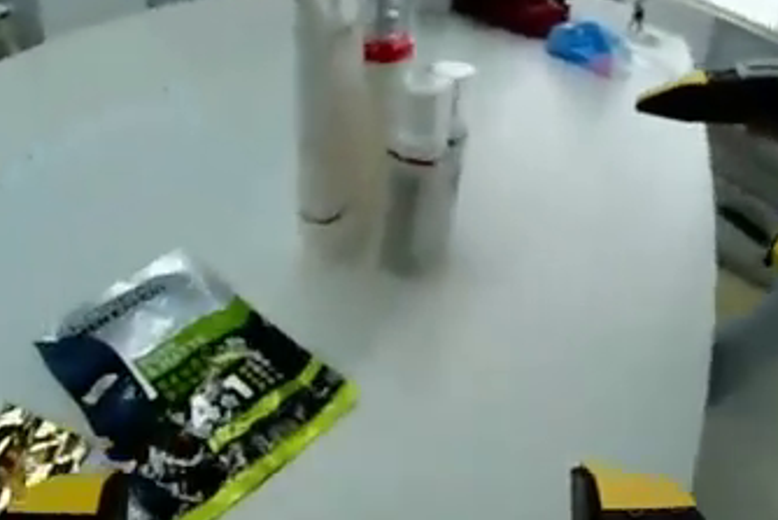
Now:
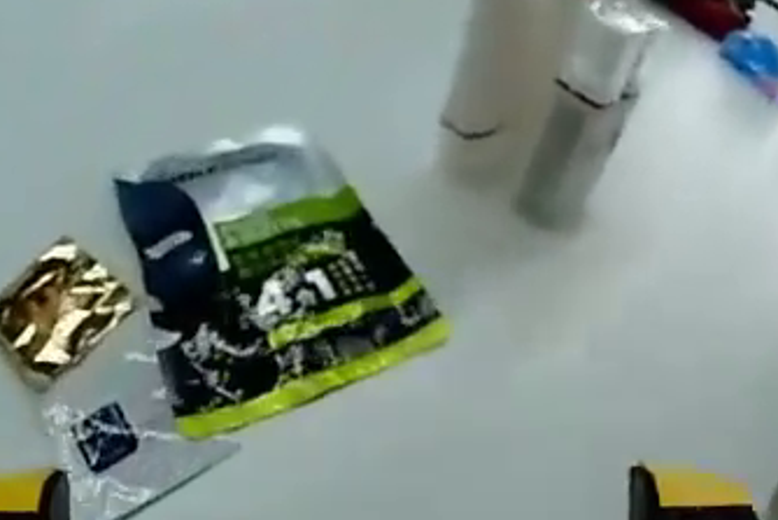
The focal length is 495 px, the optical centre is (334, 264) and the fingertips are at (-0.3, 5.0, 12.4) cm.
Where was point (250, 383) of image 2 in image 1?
[206, 484]
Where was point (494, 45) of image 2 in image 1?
[324, 138]
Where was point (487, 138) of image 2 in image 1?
[340, 219]
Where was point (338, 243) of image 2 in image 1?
[242, 347]
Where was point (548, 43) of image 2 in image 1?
[371, 120]
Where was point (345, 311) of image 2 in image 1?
[266, 403]
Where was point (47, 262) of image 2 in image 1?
[0, 430]
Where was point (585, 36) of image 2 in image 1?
[401, 105]
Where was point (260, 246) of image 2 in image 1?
[177, 370]
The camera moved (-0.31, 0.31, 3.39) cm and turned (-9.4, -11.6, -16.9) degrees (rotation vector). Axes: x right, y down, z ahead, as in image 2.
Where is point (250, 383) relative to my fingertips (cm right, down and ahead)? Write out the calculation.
In image 1: (206, 484)
Lens distortion: too large to triangulate
Estimated depth ≈ 18.4 cm
Right of the camera ≈ -3.2 cm
Down from the camera ≈ 4.6 cm
From the fingertips = (right, down, depth) - fingertips = (-3.2, 4.6, 18.4) - (-0.3, 5.0, 12.4) = (-2.9, -0.4, 6.0) cm
Between the fingers? no
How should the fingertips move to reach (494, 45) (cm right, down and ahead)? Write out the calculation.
In image 1: (324, 138)
Lens distortion: too large to triangulate
Estimated depth ≈ 20.7 cm
Right of the camera ≈ 7.5 cm
Down from the camera ≈ -10.3 cm
From the fingertips = (right, down, depth) - fingertips = (7.5, -10.3, 20.7) - (-0.3, 5.0, 12.4) = (7.8, -15.3, 8.3) cm
Between the fingers? no
